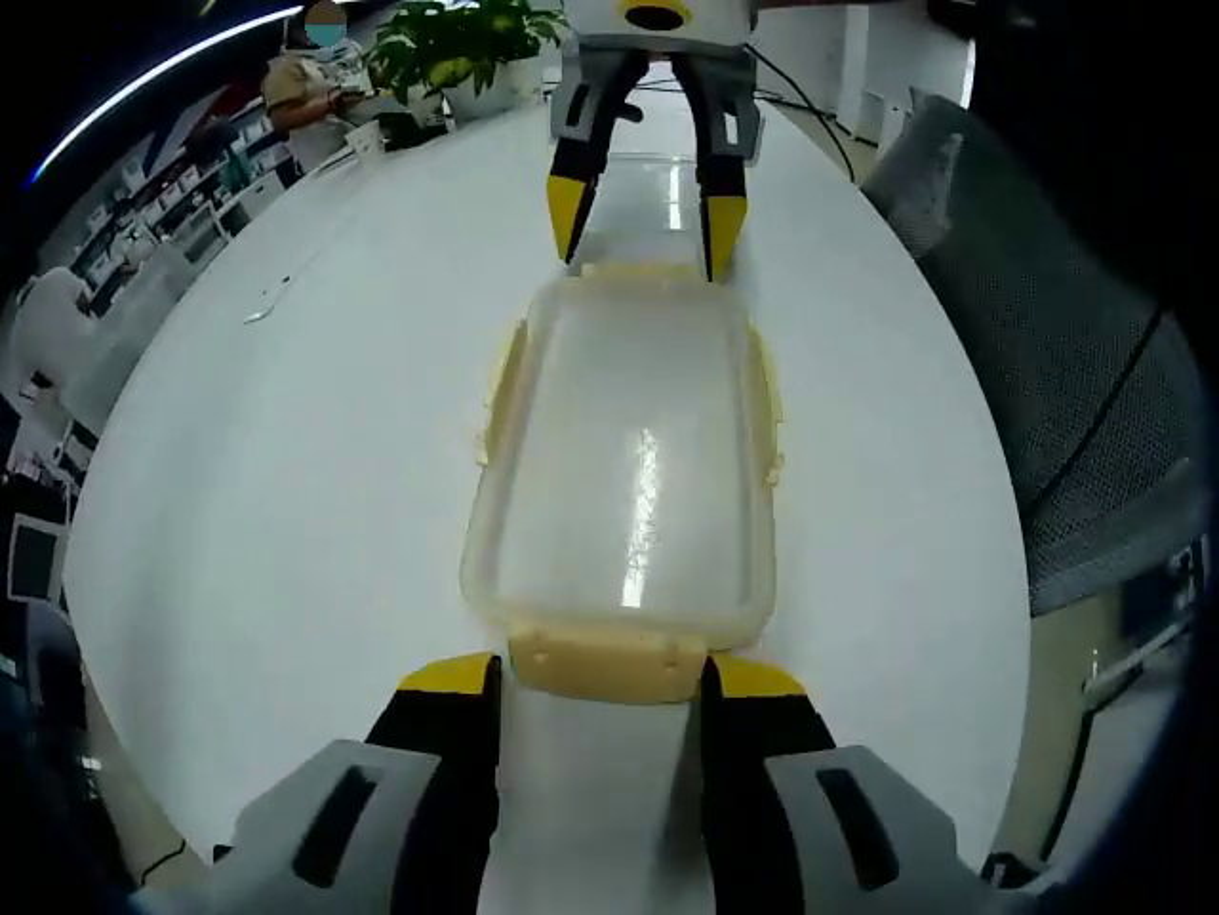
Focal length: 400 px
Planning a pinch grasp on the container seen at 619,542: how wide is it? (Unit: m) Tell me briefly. roughly 0.112 metres
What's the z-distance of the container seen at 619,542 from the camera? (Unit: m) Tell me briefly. It's 0.142 metres away.
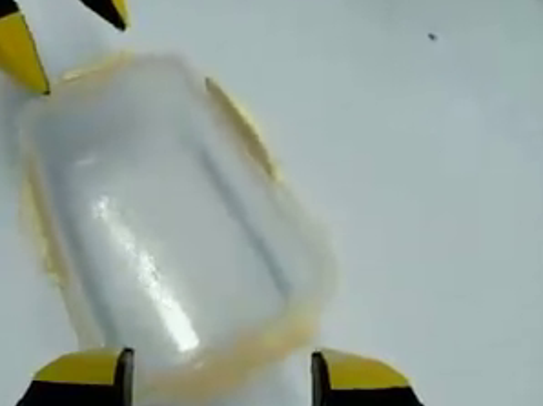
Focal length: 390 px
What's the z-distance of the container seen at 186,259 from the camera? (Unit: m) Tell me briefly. It's 0.227 metres away.
